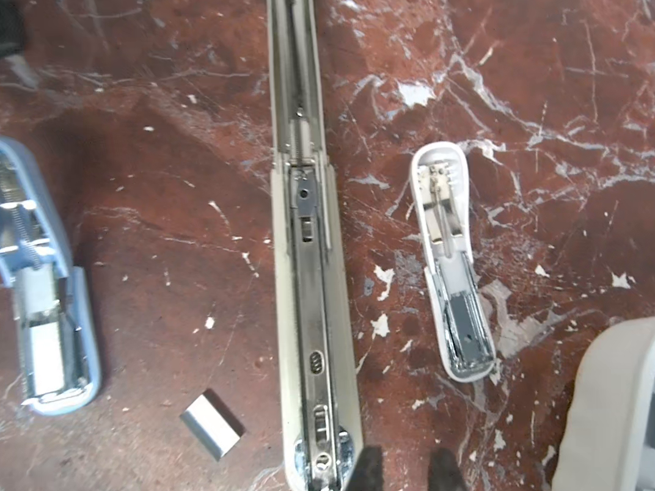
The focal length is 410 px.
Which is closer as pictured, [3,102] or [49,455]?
[49,455]

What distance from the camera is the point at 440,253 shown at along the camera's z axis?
0.20 meters

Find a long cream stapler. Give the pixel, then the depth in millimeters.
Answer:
(307, 242), 192 millimeters

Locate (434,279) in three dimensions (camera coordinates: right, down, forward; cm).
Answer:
(5.6, 1.6, 20.7)

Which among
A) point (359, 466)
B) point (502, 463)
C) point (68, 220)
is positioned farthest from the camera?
point (68, 220)

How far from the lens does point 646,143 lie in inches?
8.89

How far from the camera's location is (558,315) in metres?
0.21

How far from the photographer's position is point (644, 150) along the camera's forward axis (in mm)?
225

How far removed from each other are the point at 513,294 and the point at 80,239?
218 millimetres

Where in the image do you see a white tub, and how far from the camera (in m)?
[610, 369], 0.167 m

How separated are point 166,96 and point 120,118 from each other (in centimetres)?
2.4

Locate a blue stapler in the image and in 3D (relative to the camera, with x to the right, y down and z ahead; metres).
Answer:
[26,274], at (-0.124, 0.011, 0.202)

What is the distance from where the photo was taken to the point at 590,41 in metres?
0.24

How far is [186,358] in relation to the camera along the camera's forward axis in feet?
0.69

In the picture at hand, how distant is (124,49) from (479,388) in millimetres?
248

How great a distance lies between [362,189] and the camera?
223 mm

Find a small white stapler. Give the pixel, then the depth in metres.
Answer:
(451, 268), 0.200 metres

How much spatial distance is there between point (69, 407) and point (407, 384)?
0.15 meters

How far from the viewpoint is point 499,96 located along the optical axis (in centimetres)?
23.1

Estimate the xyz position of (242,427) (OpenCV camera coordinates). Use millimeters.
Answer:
(-37, 80, 207)

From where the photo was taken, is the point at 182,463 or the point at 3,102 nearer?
the point at 182,463
